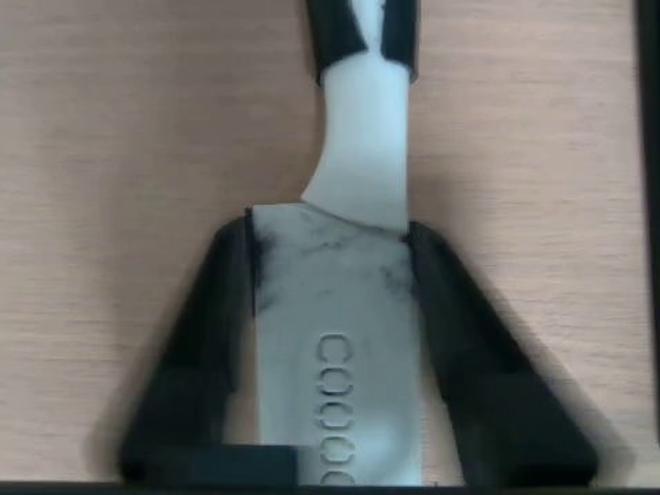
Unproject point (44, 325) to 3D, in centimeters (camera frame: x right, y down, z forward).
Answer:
(-8.8, 2.4, 13.1)

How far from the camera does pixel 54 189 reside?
13.5cm

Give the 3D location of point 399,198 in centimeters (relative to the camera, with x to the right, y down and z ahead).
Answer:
(1.9, -1.3, 12.5)

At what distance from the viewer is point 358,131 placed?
122 mm

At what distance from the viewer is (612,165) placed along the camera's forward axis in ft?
0.518

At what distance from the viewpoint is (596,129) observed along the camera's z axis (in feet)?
0.519

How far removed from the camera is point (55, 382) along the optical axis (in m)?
0.130

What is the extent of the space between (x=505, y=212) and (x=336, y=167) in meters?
0.065

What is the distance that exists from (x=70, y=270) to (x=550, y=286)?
0.155 m

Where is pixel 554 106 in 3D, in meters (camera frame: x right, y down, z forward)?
(0.076, -0.048, 0.158)

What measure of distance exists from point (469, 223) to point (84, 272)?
0.407 ft

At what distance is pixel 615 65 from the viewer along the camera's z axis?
0.157 meters

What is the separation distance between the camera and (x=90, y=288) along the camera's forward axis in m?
0.134

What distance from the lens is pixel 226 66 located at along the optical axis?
0.146 m

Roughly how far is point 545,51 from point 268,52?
94 mm

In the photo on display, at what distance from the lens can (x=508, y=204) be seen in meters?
0.155

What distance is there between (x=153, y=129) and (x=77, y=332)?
0.068m

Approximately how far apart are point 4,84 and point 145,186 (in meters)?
0.057
